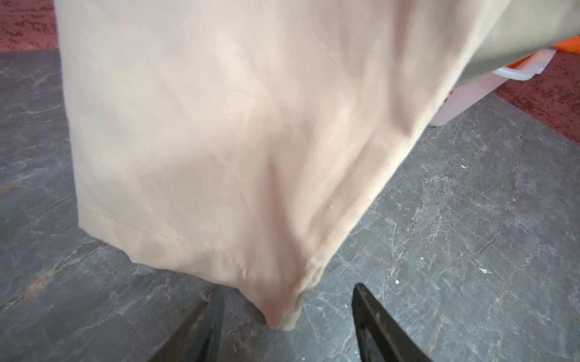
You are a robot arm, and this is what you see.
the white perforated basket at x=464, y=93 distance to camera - 0.260 m
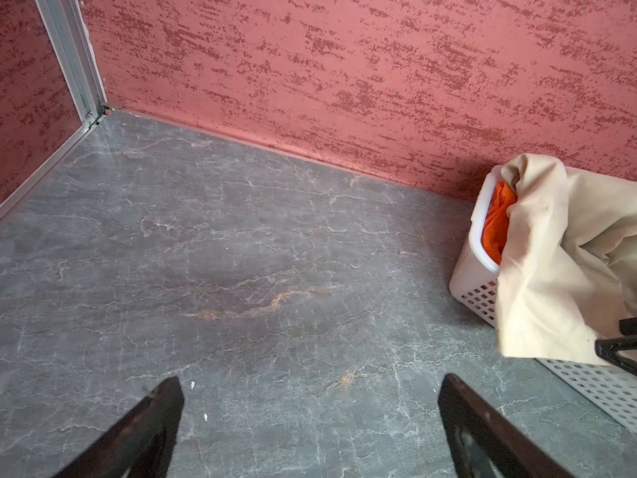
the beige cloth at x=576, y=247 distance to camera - 0.402 m
